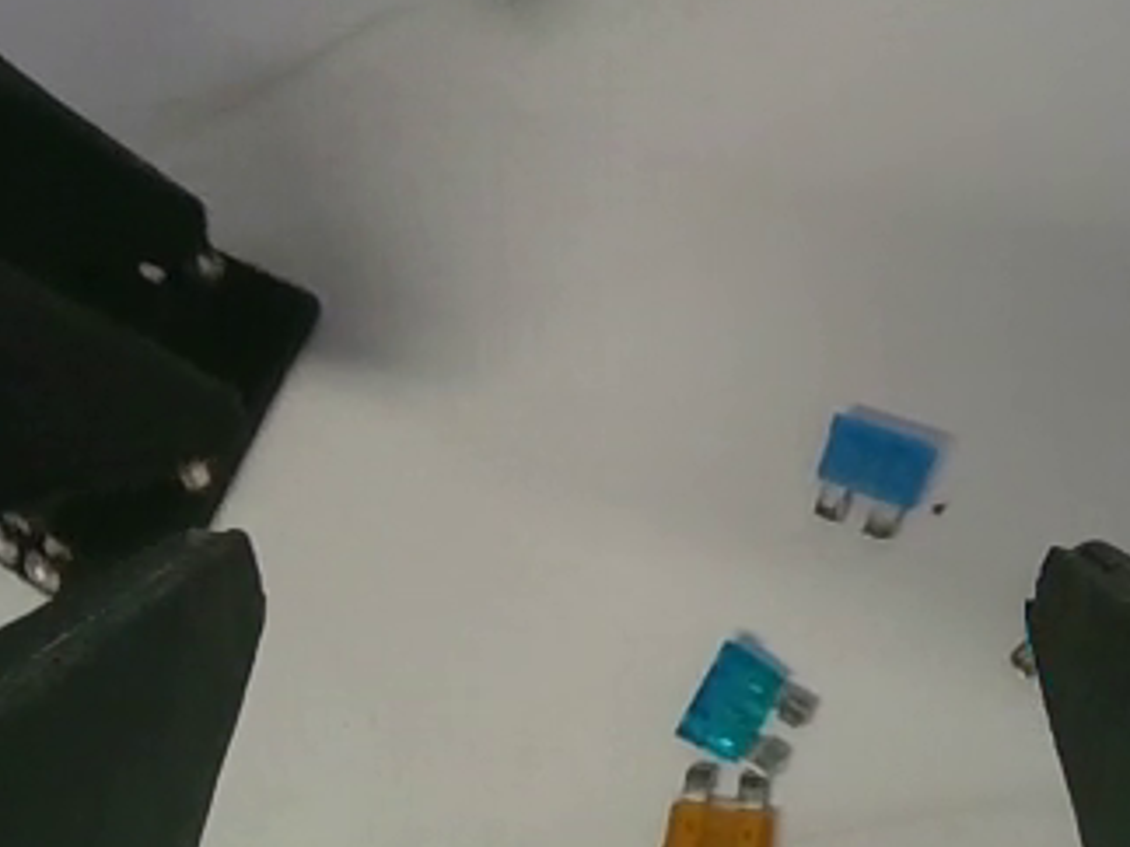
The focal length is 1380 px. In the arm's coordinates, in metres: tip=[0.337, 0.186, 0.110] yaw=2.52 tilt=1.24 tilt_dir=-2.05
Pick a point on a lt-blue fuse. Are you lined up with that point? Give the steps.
Lt-blue fuse: pixel (750, 687)
Where the gripper would land, going straight down: (853, 682)
Gap right in the image ≈ -0.018 m
Gap up in the image ≈ 0.001 m
Image right, in the arm's axes = (cos(yaw), sin(yaw)) = (cos(2.52), sin(2.52)) = (-0.813, 0.582)
Image up, in the arm's axes = (-sin(yaw), cos(yaw)) = (-0.582, -0.813)
Move = gap right × image right + gap up × image up = -0.018 × (-0.813, 0.582) + 0.001 × (-0.582, -0.813) = (0.014, -0.011) m
Goal = tip + move = (0.337, 0.186) + (0.014, -0.011) = (0.351, 0.175) m
Distance to move = √(0.014² + (-0.011)²) = 0.018 m
Lined up (within 0.02 m)? 0.018 < 0.02, so yes
